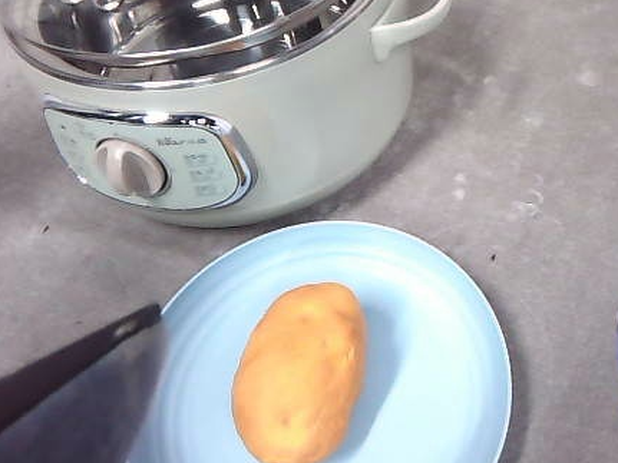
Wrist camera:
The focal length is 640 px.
Break down the path from the hand to the light-blue plate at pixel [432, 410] into its three gripper-frame parts. -> It's 0.020 metres to the right, 0.156 metres down and 0.162 metres forward.
Distance from the jaw tips to the potato along the approach axis? -> 0.134 metres in the pointing direction.
Report the horizontal and vertical correction that brings the gripper in line with the potato. -> Correction is 0.044 metres to the left and 0.115 metres down.
